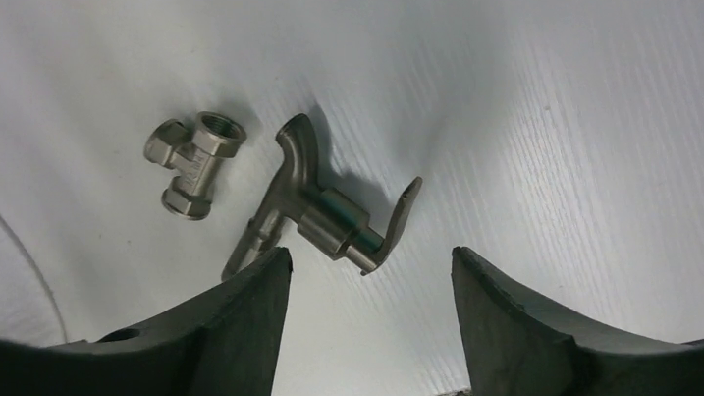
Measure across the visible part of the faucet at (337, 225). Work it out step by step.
Real size ≈ 7.0 cm
Opposite edges: (264, 197), (392, 247)
Size in pixels = √((392 - 264)² + (247 - 197)²) = 137 px
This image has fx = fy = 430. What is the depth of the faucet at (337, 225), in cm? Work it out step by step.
Distance = focal length × real size / size in pixels = 430 × 7.0 / 137 = 22.0 cm
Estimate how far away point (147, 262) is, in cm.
26.8
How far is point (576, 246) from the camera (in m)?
0.21
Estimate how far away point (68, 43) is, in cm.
22.7
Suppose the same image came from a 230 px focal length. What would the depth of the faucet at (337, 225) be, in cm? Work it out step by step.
Distance = focal length × real size / size in pixels = 230 × 7.0 / 137 = 11.8 cm
